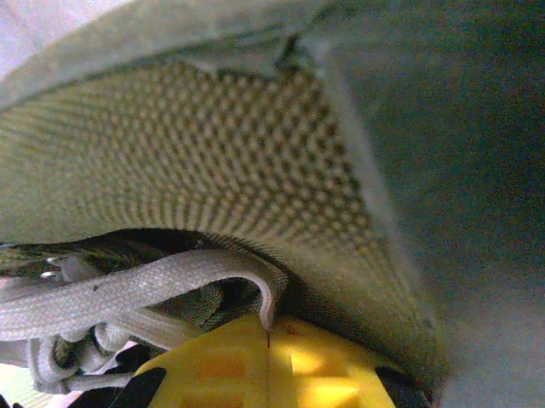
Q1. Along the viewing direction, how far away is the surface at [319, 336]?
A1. 76 millimetres

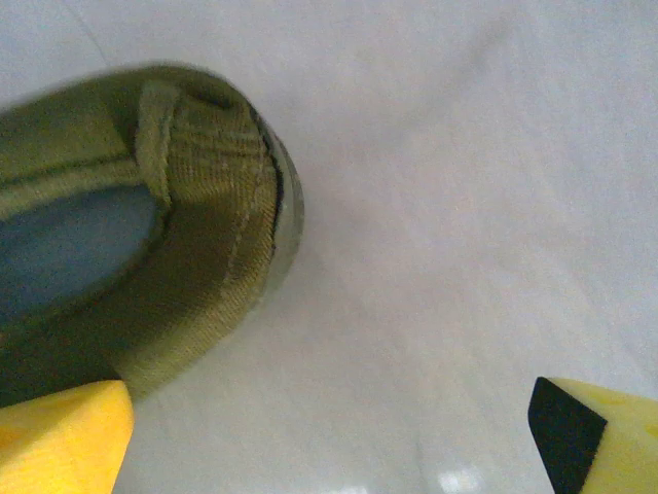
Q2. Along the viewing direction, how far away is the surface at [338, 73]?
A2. 128 millimetres

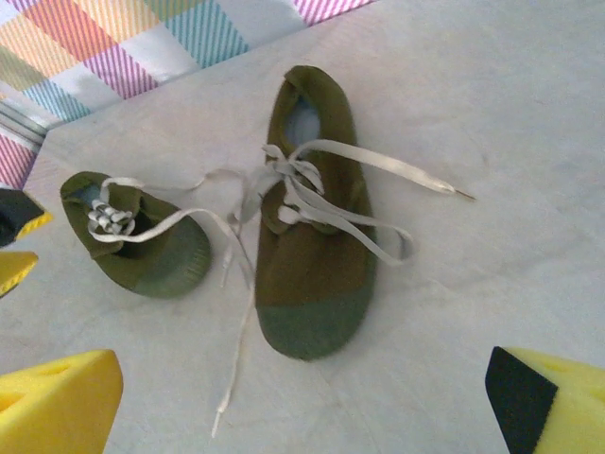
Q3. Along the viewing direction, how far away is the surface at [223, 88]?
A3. 495 millimetres

